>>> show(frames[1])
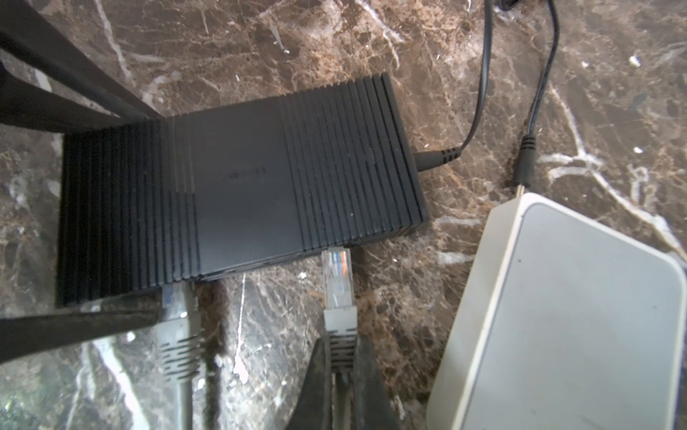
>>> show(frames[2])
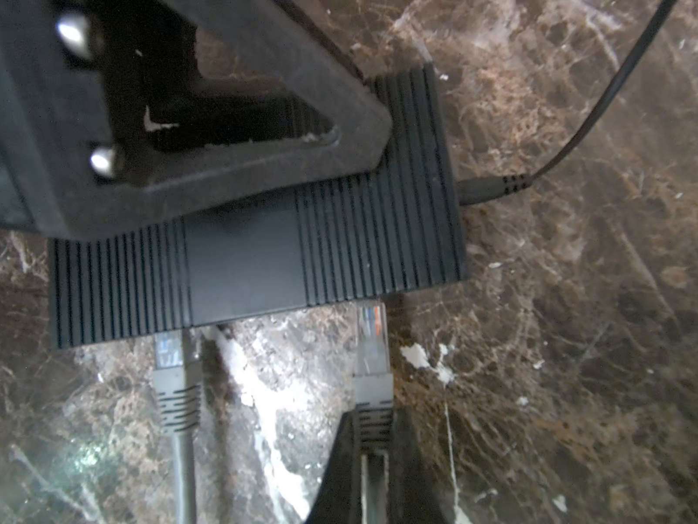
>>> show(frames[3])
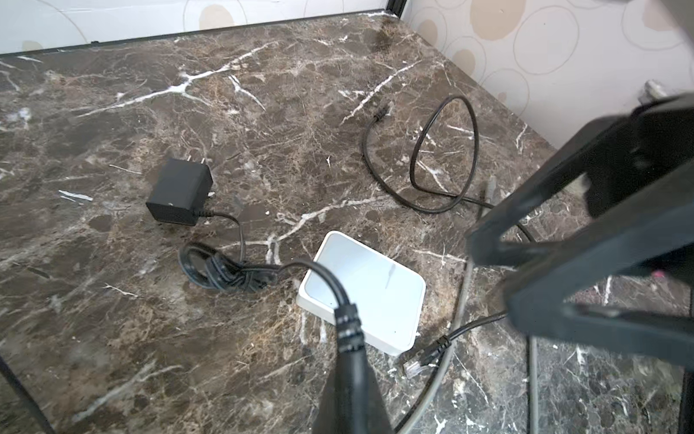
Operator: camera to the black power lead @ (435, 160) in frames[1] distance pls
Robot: 11.5 centimetres
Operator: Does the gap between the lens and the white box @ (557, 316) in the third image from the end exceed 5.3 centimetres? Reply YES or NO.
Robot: YES
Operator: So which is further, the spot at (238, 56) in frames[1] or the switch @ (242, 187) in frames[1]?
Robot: the spot at (238, 56) in frames[1]
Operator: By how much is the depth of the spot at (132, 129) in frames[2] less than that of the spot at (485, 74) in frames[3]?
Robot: 54.9 centimetres
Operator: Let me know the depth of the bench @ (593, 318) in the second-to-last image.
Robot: 9.8 centimetres
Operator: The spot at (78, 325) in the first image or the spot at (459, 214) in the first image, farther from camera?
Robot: the spot at (459, 214) in the first image
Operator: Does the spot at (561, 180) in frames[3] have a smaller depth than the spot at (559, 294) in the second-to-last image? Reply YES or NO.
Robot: NO
